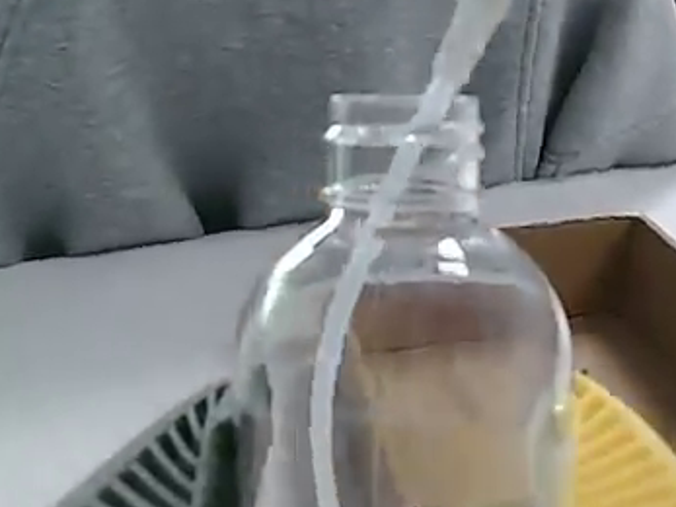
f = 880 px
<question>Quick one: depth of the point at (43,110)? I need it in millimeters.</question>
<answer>424mm.</answer>
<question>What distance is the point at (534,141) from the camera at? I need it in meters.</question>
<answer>0.521m.</answer>
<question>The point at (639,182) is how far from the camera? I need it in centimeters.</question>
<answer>52.7cm.</answer>
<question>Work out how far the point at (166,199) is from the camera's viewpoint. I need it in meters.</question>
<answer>0.476m.</answer>
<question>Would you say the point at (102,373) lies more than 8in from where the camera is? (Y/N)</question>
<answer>Y.</answer>
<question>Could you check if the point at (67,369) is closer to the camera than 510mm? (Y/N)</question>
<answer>Y.</answer>
